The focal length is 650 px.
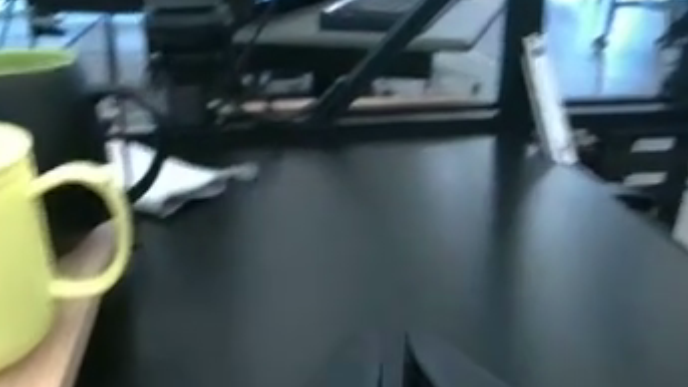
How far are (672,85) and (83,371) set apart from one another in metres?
0.744

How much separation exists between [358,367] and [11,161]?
0.709 ft

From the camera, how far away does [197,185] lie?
559mm

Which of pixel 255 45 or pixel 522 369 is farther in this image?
pixel 255 45

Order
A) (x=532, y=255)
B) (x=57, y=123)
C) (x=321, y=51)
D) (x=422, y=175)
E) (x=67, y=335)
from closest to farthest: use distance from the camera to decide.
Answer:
(x=67, y=335)
(x=57, y=123)
(x=532, y=255)
(x=422, y=175)
(x=321, y=51)

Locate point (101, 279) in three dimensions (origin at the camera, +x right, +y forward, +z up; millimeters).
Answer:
(-110, 290, -39)

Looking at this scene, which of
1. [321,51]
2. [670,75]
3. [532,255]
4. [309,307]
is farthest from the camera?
[321,51]

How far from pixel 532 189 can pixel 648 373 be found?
261 millimetres

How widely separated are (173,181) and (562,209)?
1.074 ft

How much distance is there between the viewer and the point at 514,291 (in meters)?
0.406

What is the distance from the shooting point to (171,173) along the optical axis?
0.579 m

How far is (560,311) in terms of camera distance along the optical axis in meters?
0.384

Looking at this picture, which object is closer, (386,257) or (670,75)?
(386,257)

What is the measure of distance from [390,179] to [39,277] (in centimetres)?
36.7

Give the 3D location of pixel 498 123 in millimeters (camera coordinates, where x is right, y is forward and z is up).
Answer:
(173, 744, 78)

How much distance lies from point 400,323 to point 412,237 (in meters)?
0.118

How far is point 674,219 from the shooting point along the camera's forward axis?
2.682 feet

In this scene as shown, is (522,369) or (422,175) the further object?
(422,175)

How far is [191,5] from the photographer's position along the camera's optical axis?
645 millimetres

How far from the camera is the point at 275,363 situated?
1.118ft

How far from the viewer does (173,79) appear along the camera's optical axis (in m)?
0.677

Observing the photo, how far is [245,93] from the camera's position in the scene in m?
0.746

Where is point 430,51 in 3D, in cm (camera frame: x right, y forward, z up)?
(11.5, 88.8, 18.8)
